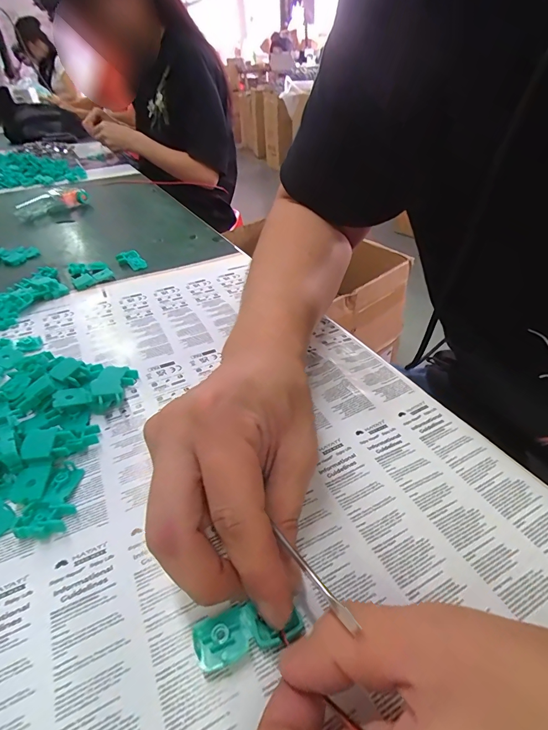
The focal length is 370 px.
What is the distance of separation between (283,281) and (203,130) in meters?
0.90

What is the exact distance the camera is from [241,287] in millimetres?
404

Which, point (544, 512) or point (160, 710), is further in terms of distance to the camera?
point (544, 512)

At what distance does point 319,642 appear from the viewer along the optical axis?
0.12m

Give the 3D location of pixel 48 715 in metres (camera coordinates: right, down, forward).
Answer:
(-0.083, 0.128, 0.136)

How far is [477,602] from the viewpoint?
0.527 ft

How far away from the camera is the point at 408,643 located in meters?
0.11

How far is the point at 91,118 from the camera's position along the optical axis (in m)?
1.01

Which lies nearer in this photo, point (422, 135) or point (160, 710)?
point (160, 710)

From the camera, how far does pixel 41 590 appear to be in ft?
0.55

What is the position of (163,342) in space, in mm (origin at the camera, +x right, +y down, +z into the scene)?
(-95, -19, 321)

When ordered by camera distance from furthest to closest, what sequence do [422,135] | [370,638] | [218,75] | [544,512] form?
[218,75]
[422,135]
[544,512]
[370,638]

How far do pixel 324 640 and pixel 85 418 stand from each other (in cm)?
19.8

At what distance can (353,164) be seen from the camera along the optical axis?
0.31m

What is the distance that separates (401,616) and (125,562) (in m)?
0.13

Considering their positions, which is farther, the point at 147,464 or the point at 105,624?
the point at 147,464

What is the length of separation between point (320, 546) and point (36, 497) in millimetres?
153

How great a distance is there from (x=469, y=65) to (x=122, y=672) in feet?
1.32

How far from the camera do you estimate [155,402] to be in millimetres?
266

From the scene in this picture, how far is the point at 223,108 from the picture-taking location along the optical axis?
98.7 centimetres

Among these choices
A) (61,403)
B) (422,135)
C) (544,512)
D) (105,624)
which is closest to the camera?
(105,624)

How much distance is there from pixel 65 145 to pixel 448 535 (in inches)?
61.02

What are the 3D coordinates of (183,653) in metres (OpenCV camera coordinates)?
(-0.037, 0.117, 0.150)
